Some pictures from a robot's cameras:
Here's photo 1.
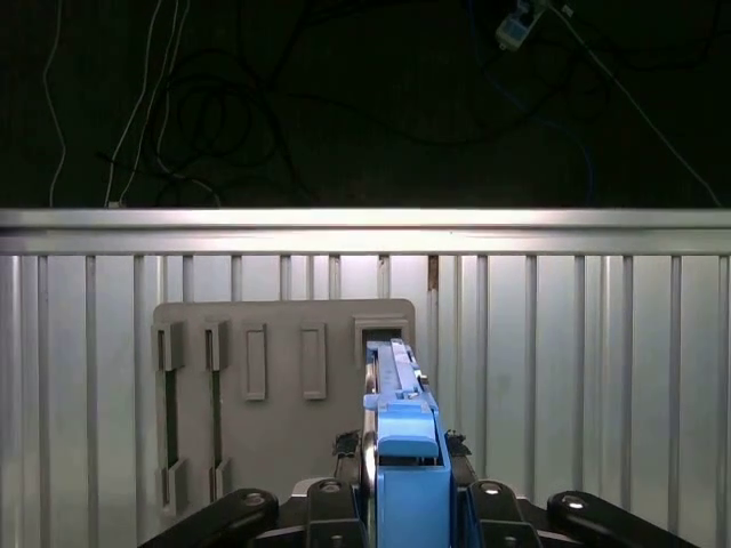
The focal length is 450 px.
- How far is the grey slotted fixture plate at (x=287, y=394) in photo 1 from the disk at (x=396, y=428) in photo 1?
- Around 24 centimeters, point to point.
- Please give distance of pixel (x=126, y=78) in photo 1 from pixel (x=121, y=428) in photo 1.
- It's about 115 centimeters.
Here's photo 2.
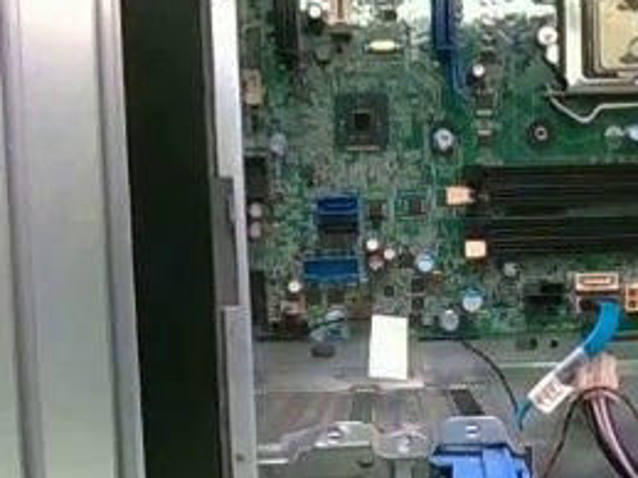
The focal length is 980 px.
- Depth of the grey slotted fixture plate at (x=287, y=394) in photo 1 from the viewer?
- It's about 35 centimeters away.
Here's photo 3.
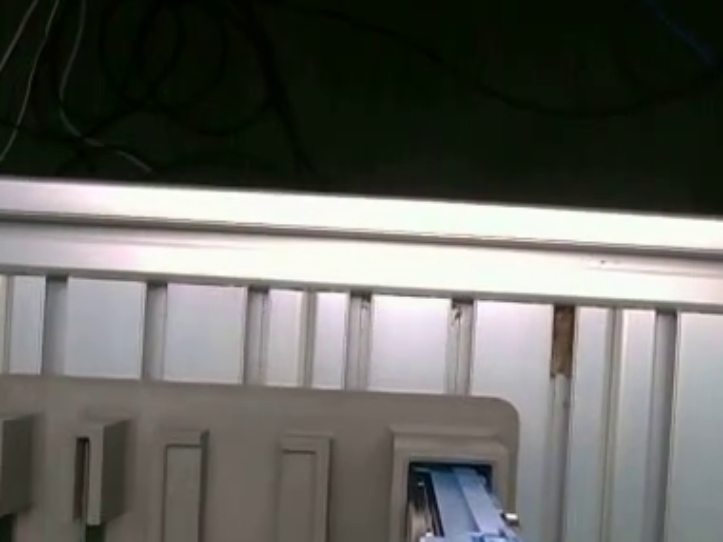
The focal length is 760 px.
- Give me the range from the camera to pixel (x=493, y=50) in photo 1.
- I'd say 118 centimeters.
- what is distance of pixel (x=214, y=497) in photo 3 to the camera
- It's about 28 centimeters away.
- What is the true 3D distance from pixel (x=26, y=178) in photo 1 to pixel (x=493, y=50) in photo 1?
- The distance is about 130 centimeters.
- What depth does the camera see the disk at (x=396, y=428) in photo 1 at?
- 13 centimeters, roughly.
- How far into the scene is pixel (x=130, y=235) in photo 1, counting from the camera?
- 36 centimeters from the camera.
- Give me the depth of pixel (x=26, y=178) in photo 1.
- Around 121 centimeters.
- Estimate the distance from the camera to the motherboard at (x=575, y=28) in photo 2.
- About 39 centimeters.
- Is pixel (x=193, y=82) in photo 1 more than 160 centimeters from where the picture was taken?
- no
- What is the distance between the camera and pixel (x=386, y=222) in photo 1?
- Close to 36 centimeters.
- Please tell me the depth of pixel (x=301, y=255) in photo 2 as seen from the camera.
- 39 centimeters, roughly.
